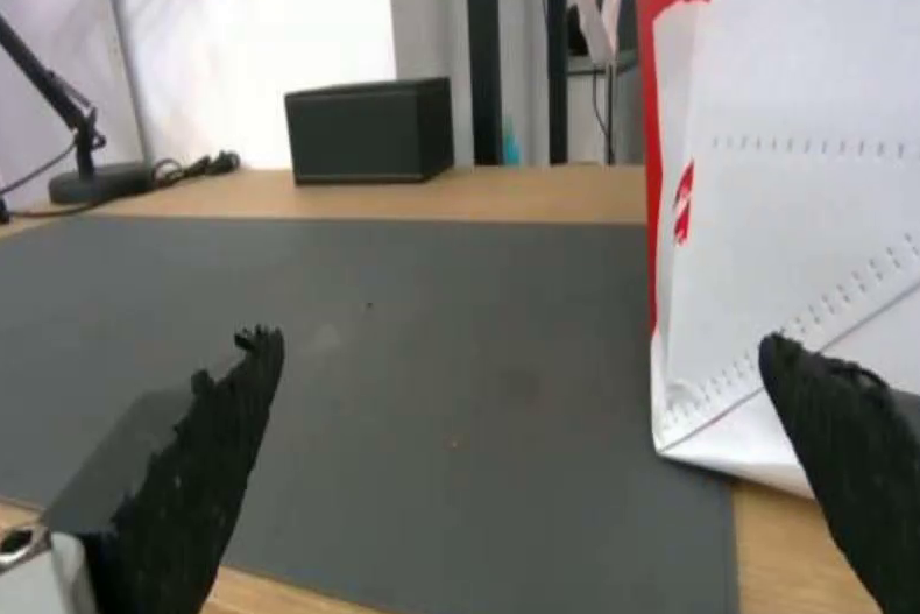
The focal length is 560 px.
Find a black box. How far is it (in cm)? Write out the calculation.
Location: (368, 131)
Edge pixels: (289, 140), (452, 128)
Size in the image = sqrt((452 - 289)^2 + (140 - 128)^2) = 163 px
True size ≈ 23.1 cm
Distance from the camera = focal length * true size / size in the image = 560 * 23.1 / 163 = 79.4 cm
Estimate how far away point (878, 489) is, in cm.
9.0
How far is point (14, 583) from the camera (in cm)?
6.7
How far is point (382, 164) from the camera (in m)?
0.758
